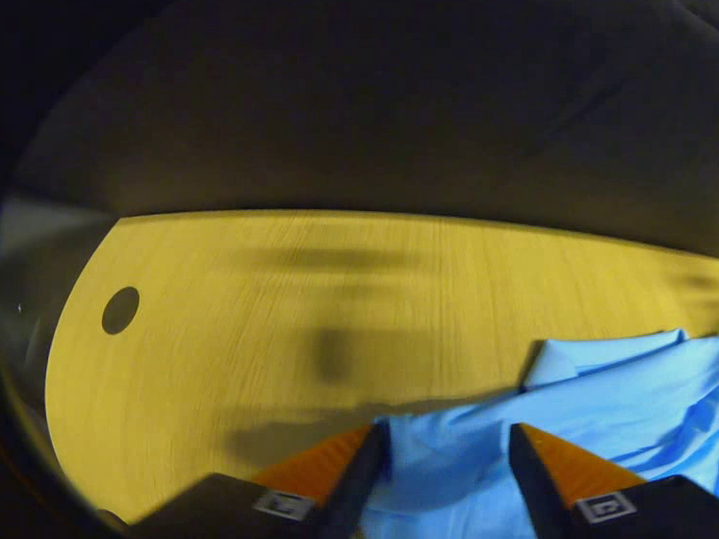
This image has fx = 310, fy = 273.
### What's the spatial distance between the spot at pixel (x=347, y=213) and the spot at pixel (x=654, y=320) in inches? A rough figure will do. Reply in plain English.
Approximately 12in.

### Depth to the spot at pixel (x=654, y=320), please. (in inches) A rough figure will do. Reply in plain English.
7in, roughly.

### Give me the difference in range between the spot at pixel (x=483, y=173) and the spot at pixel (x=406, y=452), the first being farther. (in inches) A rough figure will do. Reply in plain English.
2in, approximately.

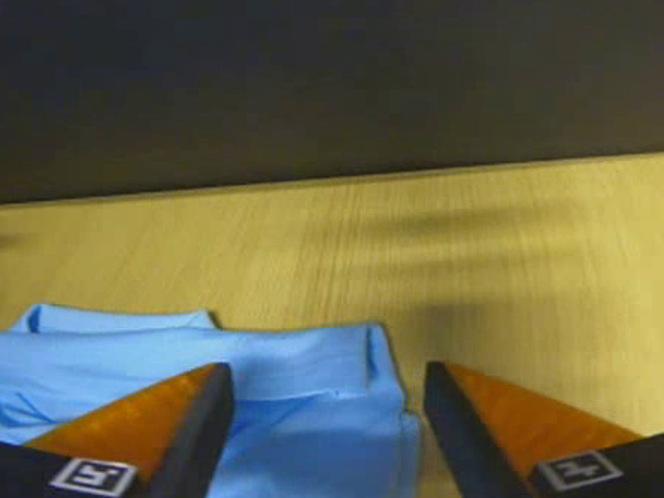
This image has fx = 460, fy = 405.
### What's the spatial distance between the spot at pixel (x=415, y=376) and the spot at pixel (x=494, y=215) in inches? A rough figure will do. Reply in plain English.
Approximately 5in.

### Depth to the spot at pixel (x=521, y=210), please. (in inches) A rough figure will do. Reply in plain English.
10in, roughly.

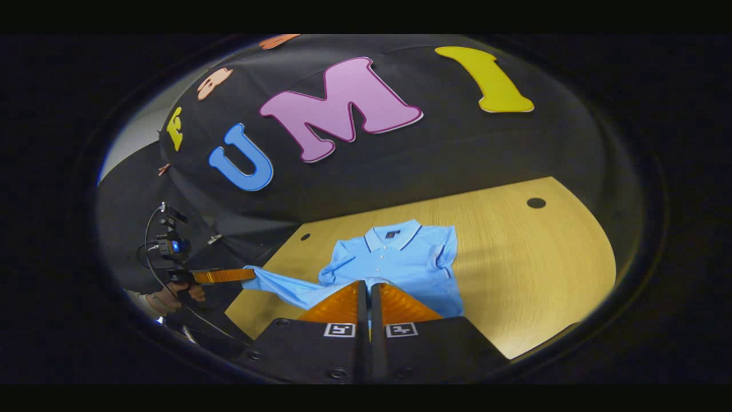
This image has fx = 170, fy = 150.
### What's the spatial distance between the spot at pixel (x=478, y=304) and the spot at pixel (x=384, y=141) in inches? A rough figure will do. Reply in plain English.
Approximately 19in.

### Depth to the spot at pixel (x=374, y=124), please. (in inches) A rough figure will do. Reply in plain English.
14in, roughly.

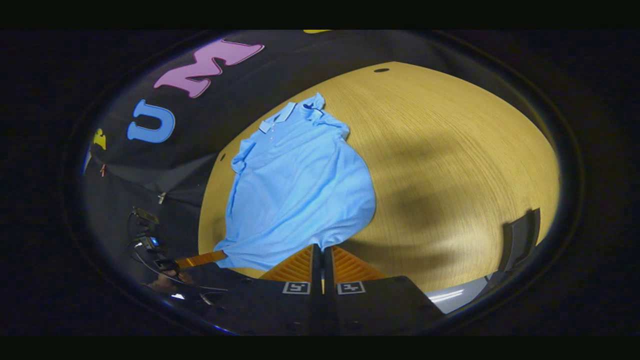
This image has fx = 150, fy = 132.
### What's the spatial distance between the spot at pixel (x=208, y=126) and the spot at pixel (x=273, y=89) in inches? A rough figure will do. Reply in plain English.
Approximately 15in.

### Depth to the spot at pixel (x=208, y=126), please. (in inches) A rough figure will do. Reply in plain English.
20in, roughly.

